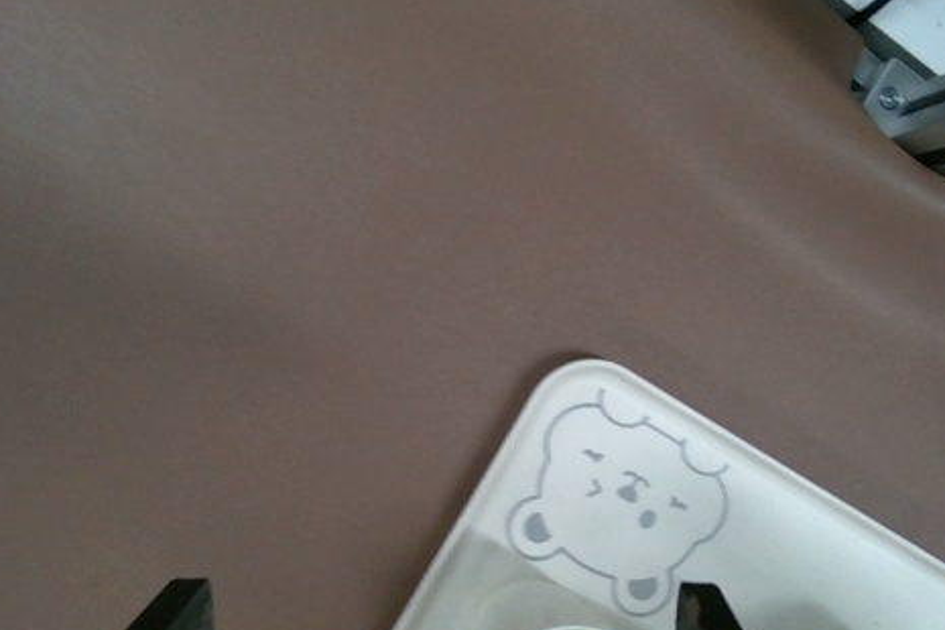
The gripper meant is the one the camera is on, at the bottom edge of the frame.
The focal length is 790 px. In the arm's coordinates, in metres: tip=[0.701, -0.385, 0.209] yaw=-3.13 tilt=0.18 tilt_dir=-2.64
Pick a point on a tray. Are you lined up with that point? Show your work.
Tray: at (616, 496)
Where the gripper would land: (401, 459)
Gap right in the picture ~ 0.105 m
Gap up in the picture ~ -0.023 m
Picture right, in the arm's axes = (cos(yaw), sin(yaw)) = (cos(-3.13), sin(-3.13)) = (-1.000, -0.012)
Picture up, in the arm's axes = (-sin(yaw), cos(yaw)) = (0.012, -1.000)
Move = gap right * picture right + gap up * picture up = 0.105 * (-1.000, -0.012) + (-0.023) * (0.012, -1.000) = (-0.105, 0.022) m
Goal = tip + move = (0.701, -0.385) + (-0.105, 0.022) = (0.596, -0.363) m
Distance to move = sqrt((-0.105)**2 + 0.022**2) = 0.107 m
Lined up (within 0.02 m)? 0.107 >= 0.02, so no
